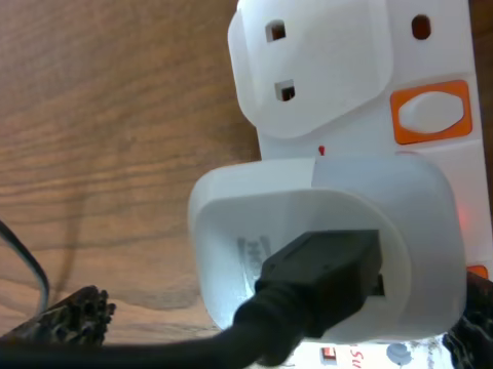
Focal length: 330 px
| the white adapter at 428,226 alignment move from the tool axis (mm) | 35 right, 35 up |
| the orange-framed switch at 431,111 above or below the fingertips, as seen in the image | above |
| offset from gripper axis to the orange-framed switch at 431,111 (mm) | 49 right, 51 up |
